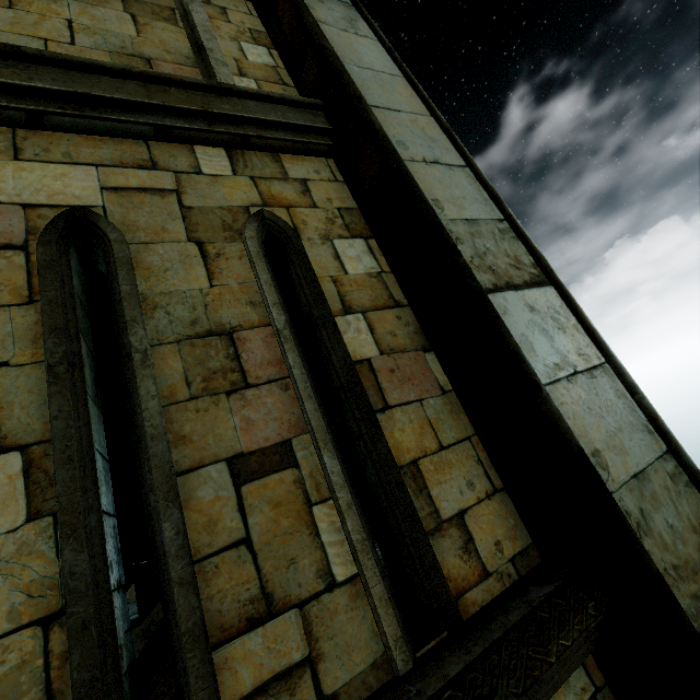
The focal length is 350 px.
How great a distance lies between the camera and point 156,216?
6.70ft

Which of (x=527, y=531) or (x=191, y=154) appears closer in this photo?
(x=527, y=531)

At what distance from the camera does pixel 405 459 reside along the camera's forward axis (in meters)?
1.86

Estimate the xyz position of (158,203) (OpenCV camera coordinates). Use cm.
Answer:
(-114, -87, 209)

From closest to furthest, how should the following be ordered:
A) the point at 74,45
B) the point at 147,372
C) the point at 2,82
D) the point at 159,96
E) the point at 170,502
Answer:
the point at 170,502, the point at 147,372, the point at 2,82, the point at 159,96, the point at 74,45

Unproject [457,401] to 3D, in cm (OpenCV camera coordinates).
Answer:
(67, 32, 218)

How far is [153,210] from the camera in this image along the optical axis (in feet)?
6.73

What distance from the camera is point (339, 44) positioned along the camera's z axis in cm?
282

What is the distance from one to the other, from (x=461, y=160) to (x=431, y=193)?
0.64 m

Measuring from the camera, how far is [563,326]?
2.04 m

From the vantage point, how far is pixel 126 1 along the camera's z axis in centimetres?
298

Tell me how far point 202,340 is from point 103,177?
3.95 ft

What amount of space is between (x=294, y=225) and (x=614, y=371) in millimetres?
2166

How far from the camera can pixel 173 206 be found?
2.12 metres

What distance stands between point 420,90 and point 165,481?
10.9ft

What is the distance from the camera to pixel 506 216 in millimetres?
2402

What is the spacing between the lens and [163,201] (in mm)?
2107

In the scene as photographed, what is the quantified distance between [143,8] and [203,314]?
10.4 ft

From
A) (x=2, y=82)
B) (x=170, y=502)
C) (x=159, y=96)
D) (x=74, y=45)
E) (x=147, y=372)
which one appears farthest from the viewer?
(x=74, y=45)

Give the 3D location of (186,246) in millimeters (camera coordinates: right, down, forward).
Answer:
(-941, -595, 2014)

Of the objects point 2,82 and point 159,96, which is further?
point 159,96

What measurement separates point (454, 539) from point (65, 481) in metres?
1.70

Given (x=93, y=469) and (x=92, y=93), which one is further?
(x=92, y=93)
